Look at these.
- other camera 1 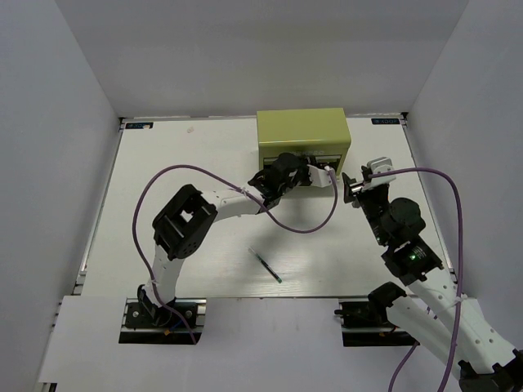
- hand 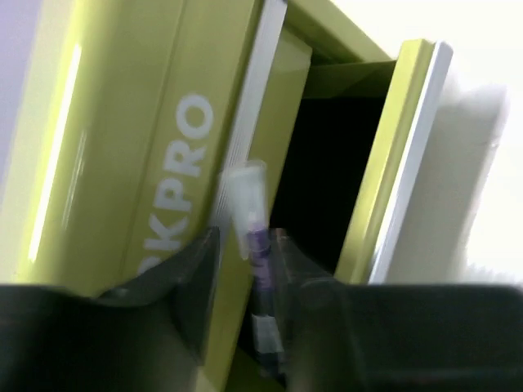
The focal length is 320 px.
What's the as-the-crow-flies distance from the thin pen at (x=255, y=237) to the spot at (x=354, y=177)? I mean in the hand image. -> 11.9 centimetres.
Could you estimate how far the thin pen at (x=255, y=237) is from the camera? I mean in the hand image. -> 14.4 centimetres.
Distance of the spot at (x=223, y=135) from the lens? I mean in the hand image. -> 14.6 centimetres.
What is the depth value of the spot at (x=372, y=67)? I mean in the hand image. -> 18.2 centimetres.
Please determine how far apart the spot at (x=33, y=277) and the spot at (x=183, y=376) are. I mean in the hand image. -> 6.4 centimetres.
